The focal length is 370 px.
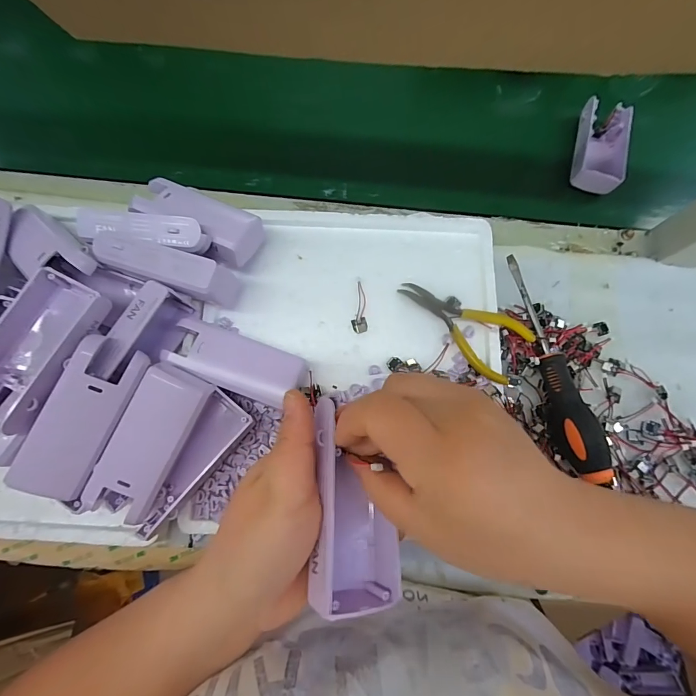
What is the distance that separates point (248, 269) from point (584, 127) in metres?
0.39

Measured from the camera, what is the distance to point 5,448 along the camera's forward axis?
0.25 m

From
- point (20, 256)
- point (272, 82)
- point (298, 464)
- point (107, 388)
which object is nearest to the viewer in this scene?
point (298, 464)

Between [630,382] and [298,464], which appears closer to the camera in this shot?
[298,464]

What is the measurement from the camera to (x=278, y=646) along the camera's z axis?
197 mm

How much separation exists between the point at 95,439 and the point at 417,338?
25.2cm

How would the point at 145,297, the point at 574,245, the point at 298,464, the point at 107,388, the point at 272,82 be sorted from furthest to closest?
the point at 272,82
the point at 574,245
the point at 145,297
the point at 107,388
the point at 298,464

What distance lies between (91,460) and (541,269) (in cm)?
41.0

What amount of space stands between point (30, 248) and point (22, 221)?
2.2cm

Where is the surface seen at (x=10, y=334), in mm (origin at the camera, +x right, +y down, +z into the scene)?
(-232, -9, 253)

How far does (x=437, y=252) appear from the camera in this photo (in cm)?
34.1

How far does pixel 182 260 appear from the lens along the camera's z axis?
0.28 meters

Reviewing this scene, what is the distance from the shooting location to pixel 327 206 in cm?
37.5

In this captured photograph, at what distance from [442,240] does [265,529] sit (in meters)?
0.28

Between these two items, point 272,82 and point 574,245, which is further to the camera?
point 272,82

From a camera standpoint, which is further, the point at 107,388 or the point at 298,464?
the point at 107,388

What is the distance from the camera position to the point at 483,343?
322 mm

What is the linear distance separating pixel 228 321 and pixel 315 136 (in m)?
0.27

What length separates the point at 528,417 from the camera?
0.32m

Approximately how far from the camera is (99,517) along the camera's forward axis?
0.28 metres

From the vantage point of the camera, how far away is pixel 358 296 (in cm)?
32.8

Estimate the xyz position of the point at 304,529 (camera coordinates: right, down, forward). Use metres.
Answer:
(-0.021, 0.089, 0.179)

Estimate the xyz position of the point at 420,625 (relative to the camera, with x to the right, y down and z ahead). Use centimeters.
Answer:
(4.0, 15.3, 20.3)
